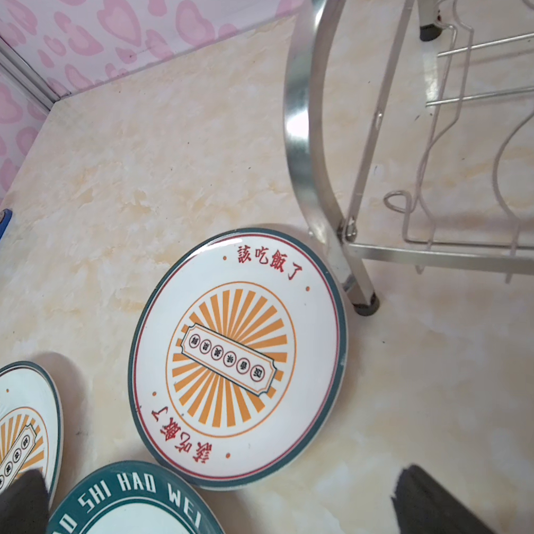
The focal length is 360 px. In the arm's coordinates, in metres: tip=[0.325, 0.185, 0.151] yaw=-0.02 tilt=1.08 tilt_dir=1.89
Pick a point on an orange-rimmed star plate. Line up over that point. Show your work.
Orange-rimmed star plate: at (240, 341)
Going straight down, the gripper lands at: (346, 496)
Offset right in the picture ~ -0.060 m
Offset up in the picture ~ 0.097 m
Picture right, in the arm's axes = (cos(yaw), sin(yaw)) = (cos(-0.02), sin(-0.02)) = (1.000, -0.020)
Picture up, in the arm's axes = (-sin(yaw), cos(yaw)) = (0.020, 1.000)
Move = offset right * picture right + offset up * picture up = -0.060 * (1.000, -0.020) + 0.097 * (0.020, 1.000) = (-0.058, 0.098) m
Target = tip + move = (0.325, 0.185) + (-0.058, 0.098) = (0.267, 0.283) m
Distance to move = sqrt((-0.058)**2 + 0.098**2) = 0.114 m
Lined up before moving (within 0.02 m)? 0.114 >= 0.02, so no
